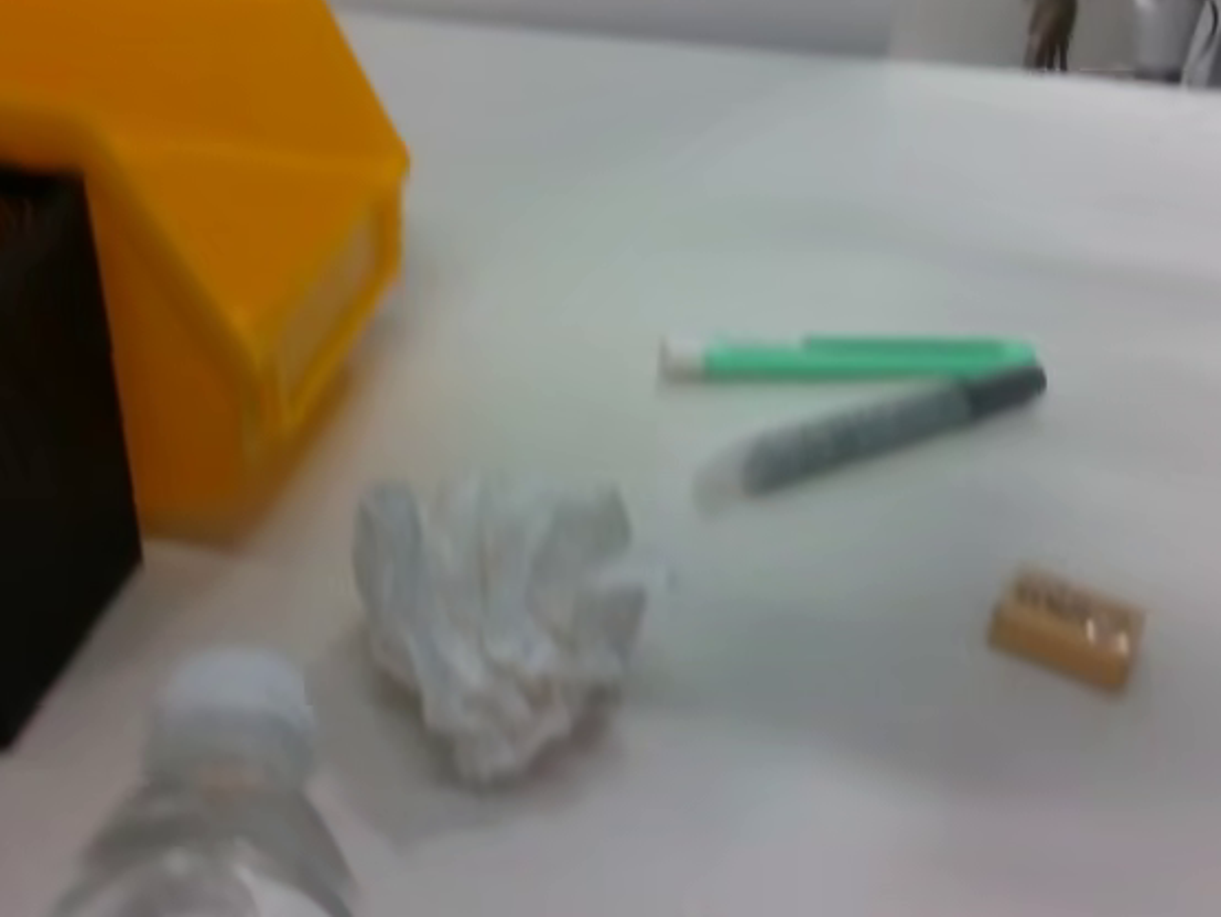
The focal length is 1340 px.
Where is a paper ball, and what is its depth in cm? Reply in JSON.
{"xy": [499, 607], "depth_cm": 29.7}
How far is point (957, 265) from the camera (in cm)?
53.5
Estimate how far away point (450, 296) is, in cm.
49.8
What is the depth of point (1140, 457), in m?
0.421
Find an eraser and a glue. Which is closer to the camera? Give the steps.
Eraser: at (1065, 627), depth: about 33.4 cm
Glue: at (880, 426), depth: about 41.1 cm
Depths: 33.4 < 41.1
Closer: eraser
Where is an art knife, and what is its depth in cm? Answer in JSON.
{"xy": [847, 358], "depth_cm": 45.0}
